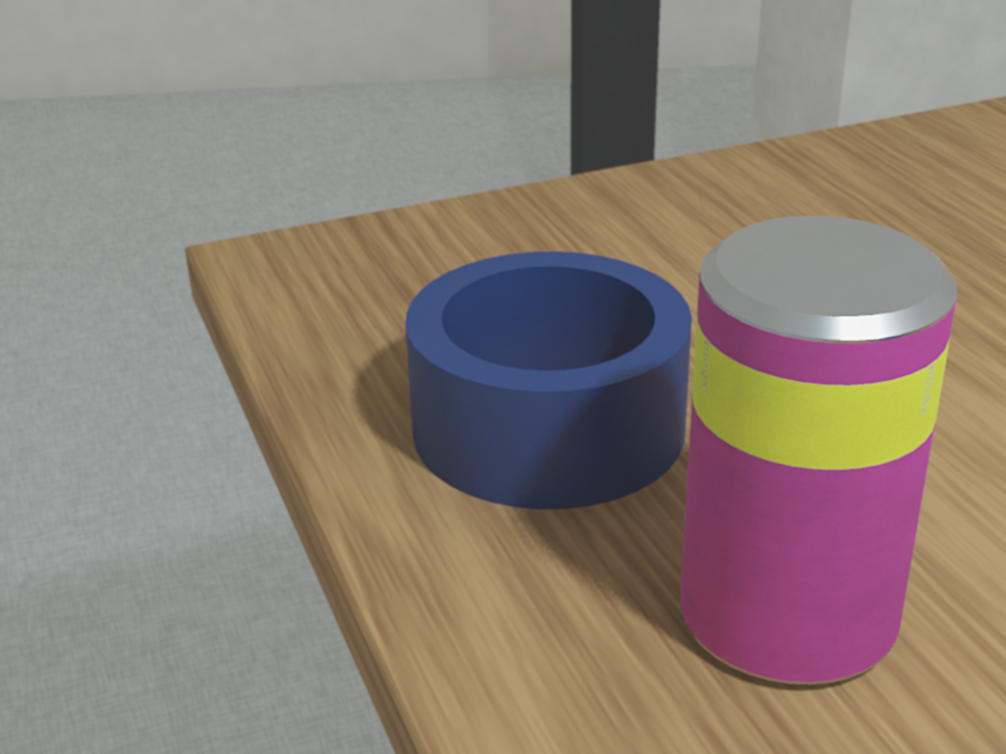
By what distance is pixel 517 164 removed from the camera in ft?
8.078

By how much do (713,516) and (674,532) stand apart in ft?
0.264

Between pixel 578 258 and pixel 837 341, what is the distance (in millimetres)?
204

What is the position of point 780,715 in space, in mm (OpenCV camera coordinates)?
(78, 96, 392)

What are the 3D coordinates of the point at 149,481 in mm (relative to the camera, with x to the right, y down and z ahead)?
(-424, 126, 1666)

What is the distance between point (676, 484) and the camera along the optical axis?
19.16 inches

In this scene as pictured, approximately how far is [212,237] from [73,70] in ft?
2.534

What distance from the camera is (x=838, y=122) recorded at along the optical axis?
1.566 meters

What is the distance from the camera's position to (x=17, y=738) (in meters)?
1.315

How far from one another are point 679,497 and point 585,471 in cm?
3.6

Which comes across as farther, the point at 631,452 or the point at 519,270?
the point at 519,270

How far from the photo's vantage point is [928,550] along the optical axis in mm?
453

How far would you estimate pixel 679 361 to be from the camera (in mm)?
475

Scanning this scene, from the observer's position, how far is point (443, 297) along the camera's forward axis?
50.6 cm

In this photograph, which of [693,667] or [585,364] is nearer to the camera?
[693,667]

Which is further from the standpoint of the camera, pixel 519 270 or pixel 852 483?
pixel 519 270

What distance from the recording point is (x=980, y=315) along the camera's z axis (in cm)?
58.4

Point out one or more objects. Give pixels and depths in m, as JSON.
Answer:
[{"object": "can", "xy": [810, 443], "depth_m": 0.354}]
